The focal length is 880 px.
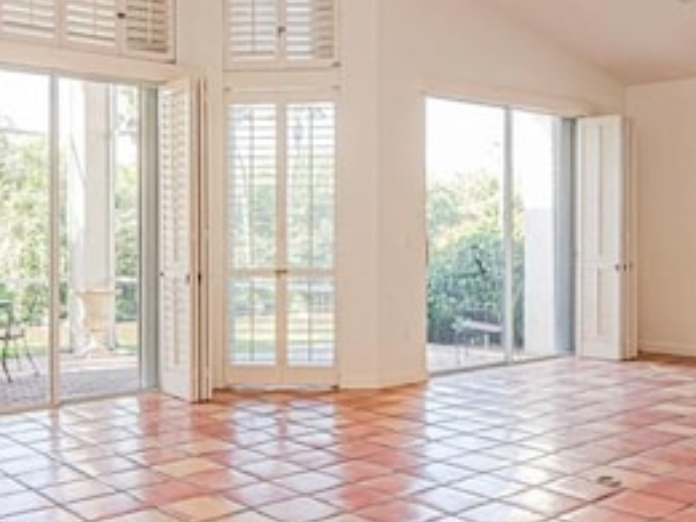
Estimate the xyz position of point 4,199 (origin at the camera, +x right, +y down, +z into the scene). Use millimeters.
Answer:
(-2269, -409, 5690)

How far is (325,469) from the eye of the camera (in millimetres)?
4448

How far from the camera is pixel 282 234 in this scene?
21.5 feet

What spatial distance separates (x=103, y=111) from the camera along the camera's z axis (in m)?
6.35

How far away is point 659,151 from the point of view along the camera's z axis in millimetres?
8611

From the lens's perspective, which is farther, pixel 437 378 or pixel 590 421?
pixel 437 378

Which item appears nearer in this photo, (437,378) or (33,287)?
(33,287)

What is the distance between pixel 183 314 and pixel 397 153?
2.01 metres

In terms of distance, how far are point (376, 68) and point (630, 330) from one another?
366cm

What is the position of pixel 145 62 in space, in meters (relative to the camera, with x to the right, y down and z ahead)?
(-1.45, -1.42, 6.18)

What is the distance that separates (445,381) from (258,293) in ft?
5.37

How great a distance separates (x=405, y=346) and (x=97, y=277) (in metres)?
2.38

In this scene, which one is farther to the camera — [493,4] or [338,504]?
[493,4]

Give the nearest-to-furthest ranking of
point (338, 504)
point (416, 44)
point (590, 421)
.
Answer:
point (338, 504) < point (590, 421) < point (416, 44)

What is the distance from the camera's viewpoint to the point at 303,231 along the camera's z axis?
6.58 m

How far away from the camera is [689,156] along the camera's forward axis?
841 centimetres

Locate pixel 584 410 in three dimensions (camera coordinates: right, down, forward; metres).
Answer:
(1.55, 0.97, 5.95)

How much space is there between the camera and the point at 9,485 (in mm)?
4110

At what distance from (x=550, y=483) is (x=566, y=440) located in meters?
0.91

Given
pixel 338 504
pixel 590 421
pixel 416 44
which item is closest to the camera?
pixel 338 504

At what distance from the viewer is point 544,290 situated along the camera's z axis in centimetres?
854

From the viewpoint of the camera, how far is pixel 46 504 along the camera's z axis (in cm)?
384

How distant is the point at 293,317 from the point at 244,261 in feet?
1.81
